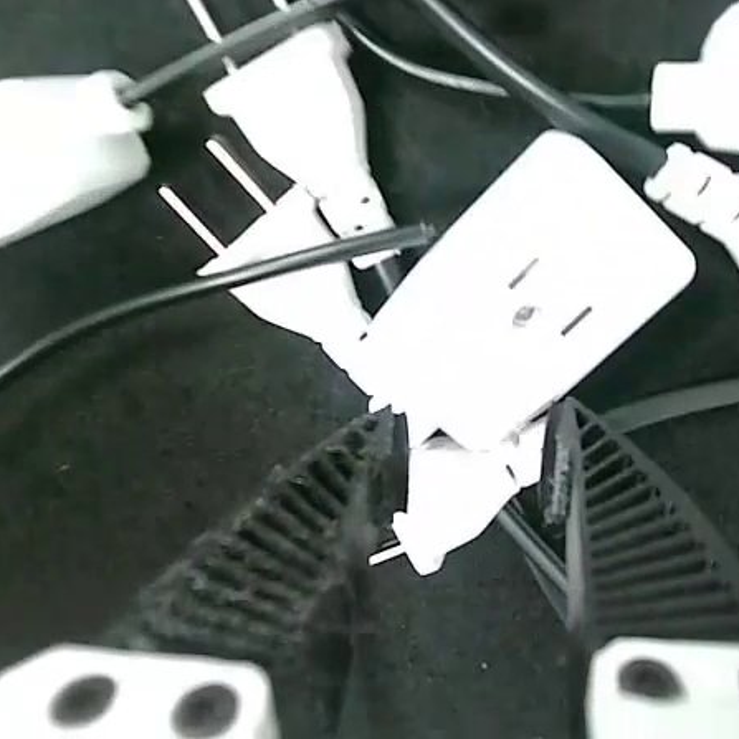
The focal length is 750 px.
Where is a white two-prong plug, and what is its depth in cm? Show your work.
Position in the image: (440, 514)
Endpoints: (416, 447), (489, 524)
Apparent size = √((489 - 416)² + (524 - 447)²) = 106 px
Actual size ≈ 1.9 cm
Distance = focal length · actual size / apparent size = 750 · 1.9 / 106 = 13.4 cm
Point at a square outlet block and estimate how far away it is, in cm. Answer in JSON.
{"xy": [524, 301], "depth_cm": 11.3}
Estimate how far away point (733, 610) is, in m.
0.085
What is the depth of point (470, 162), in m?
0.131
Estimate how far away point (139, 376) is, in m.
0.149
